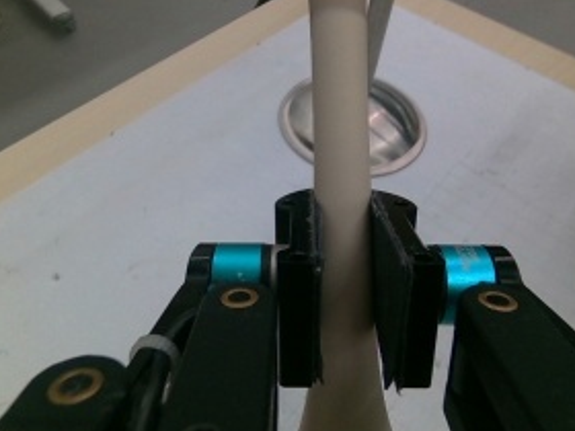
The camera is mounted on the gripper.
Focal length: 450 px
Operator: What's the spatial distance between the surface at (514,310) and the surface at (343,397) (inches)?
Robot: 1.7 inches
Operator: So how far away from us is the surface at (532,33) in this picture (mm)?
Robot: 1745 millimeters
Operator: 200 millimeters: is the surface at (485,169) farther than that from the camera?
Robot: yep
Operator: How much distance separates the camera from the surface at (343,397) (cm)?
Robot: 9.5 centimeters
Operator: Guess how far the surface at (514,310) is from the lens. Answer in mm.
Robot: 67 millimeters
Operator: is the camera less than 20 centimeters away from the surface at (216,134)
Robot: nope
